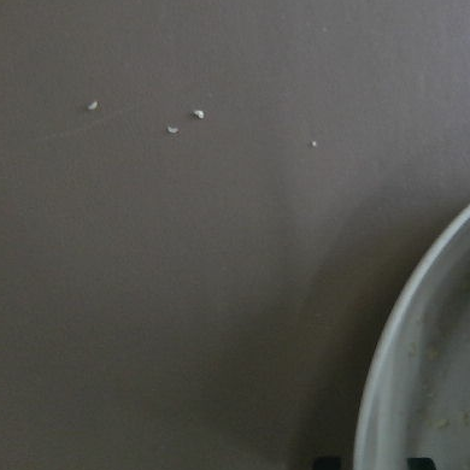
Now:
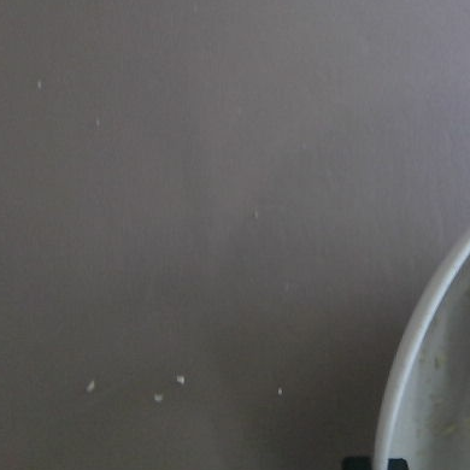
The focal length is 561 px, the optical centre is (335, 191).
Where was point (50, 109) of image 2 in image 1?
out of view
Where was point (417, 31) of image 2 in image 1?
out of view
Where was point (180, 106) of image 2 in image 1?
out of view
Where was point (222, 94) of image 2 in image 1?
out of view
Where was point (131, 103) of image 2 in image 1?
out of view
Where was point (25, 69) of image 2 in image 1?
out of view
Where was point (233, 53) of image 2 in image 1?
out of view
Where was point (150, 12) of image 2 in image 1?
out of view
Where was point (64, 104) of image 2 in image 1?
out of view
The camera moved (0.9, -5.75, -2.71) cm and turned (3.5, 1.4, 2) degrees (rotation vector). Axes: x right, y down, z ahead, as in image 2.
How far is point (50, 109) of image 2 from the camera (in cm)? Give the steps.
Match in image 1: out of view, so can't triangulate
Depth: about 18.3 cm
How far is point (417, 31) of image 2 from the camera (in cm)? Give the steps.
Match in image 1: out of view, so can't triangulate
Depth: about 22.8 cm
